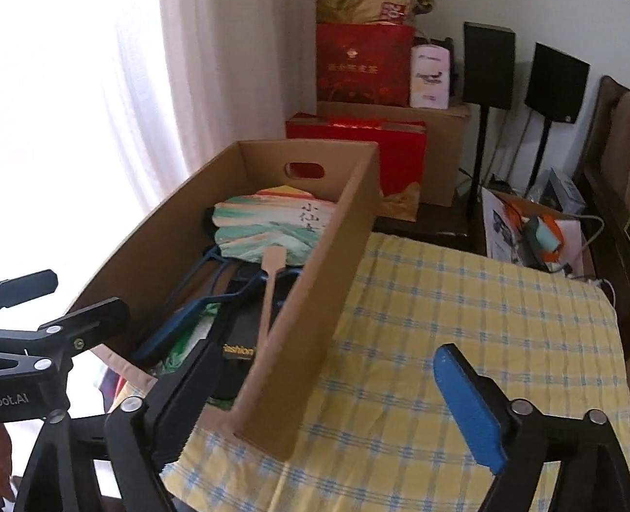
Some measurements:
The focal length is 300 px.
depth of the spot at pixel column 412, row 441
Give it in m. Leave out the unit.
0.218
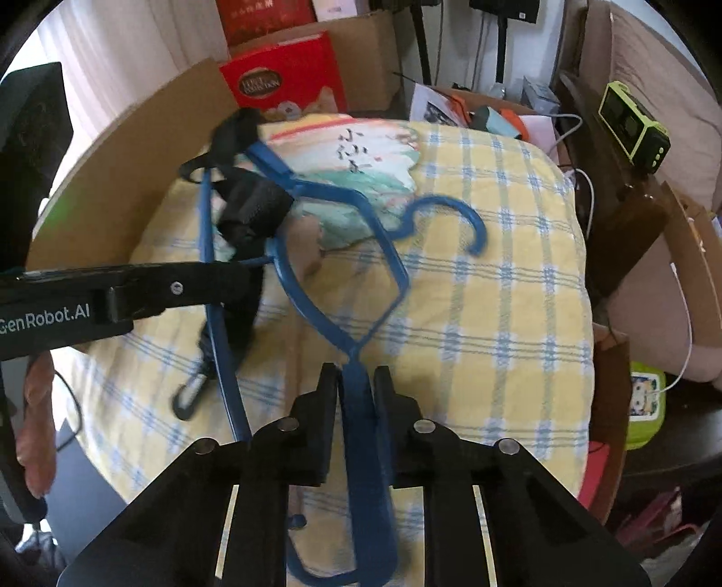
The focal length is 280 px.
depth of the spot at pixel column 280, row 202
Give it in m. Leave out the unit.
0.128
